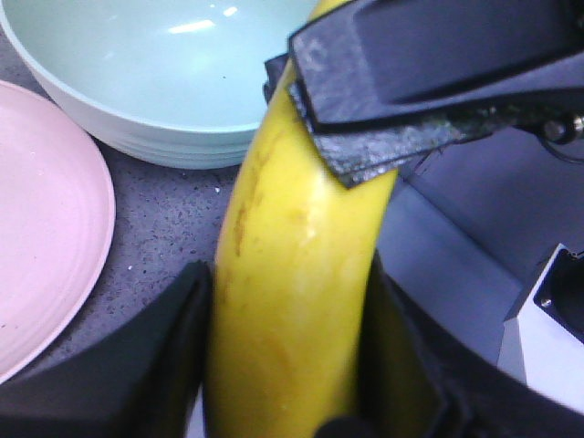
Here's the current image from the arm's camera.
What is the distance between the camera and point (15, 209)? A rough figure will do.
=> 26 centimetres
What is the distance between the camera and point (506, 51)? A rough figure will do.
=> 10 centimetres
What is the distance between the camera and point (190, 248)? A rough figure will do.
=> 28 centimetres
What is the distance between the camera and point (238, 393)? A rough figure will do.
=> 11 centimetres
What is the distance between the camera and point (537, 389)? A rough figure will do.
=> 33 centimetres
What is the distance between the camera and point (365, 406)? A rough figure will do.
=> 11 centimetres
